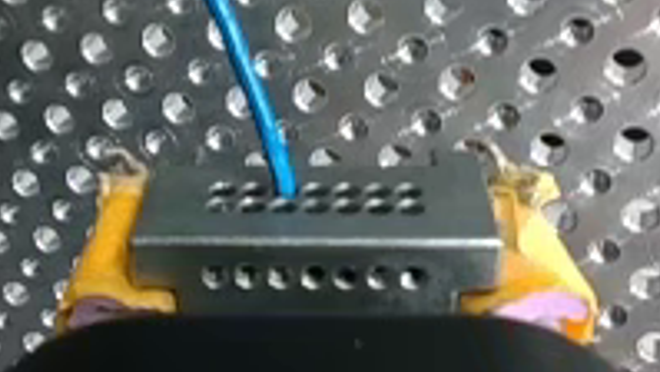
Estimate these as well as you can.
the grey connector seen at column 310, row 224 depth from viewpoint (centimetres): 11
distance camera to point column 505, row 297 (centimetres): 11
camera-nearest of point column 320, row 307 and point column 134, row 34: point column 320, row 307
depth separation point column 339, row 54 to point column 48, row 210 (centimetres): 5
real distance point column 505, row 297 to the grey connector seen at column 310, row 224 (centimetres): 2
